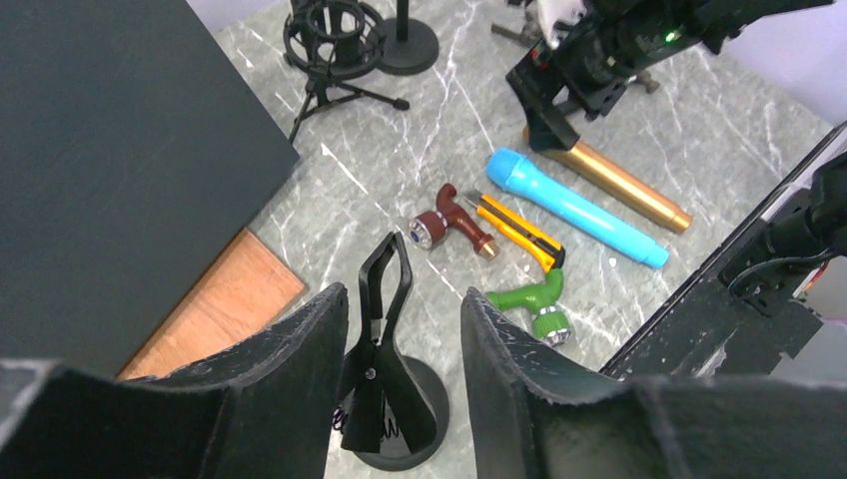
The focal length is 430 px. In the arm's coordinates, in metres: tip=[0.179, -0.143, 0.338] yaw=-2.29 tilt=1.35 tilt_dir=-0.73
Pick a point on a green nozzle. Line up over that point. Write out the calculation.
Green nozzle: at (536, 296)
Spot straight below the gripper: (399, 401)
Offset right in the picture ≈ 0.146 m
Offset up in the picture ≈ 0.107 m
Picture right, in the arm's axes = (cos(yaw), sin(yaw)) = (cos(-2.29), sin(-2.29)) = (-0.659, -0.752)
Picture up, in the arm's axes = (-sin(yaw), cos(yaw)) = (0.752, -0.659)
Move = offset right × picture right + offset up × picture up = 0.146 × (-0.659, -0.752) + 0.107 × (0.752, -0.659) = (-0.016, -0.180) m
New position = tip + move = (0.179, -0.143) + (-0.016, -0.180) = (0.163, -0.323) m
Length of the move = √((-0.016)² + (-0.180)²) = 0.181 m
Already lined up (within 0.02 m)? 0.181 ≥ 0.02, so no
